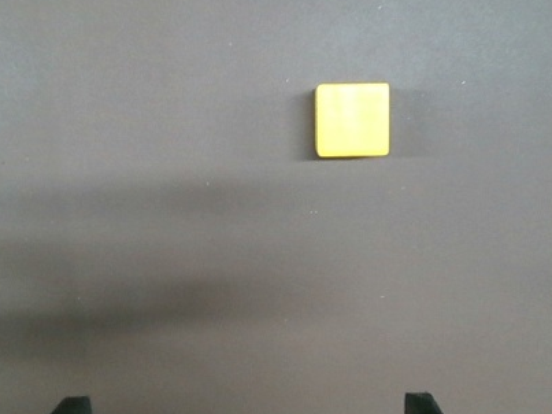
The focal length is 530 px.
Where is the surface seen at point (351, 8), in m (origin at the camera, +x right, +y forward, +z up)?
(0.056, 0.393, 0.147)

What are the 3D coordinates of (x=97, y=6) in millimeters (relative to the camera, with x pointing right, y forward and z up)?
(-135, 402, 152)

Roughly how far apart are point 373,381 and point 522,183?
0.201m

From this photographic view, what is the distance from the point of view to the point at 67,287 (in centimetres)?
44.2

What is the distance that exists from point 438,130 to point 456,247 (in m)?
0.094

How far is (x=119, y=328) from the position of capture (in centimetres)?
44.5

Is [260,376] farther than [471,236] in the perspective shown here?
Yes

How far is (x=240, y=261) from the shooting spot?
0.430 metres

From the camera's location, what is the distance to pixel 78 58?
1.344ft

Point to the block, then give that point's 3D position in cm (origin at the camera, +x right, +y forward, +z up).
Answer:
(354, 121), at (5.3, 36.1, 5.8)

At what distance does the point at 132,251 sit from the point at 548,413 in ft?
1.225

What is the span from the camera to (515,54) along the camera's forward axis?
0.392 metres

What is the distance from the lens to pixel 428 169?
410mm

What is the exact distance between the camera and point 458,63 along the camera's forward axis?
1.298 feet

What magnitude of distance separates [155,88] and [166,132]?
1.35 inches

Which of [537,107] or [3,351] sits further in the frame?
[3,351]

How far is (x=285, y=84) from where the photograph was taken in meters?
0.405
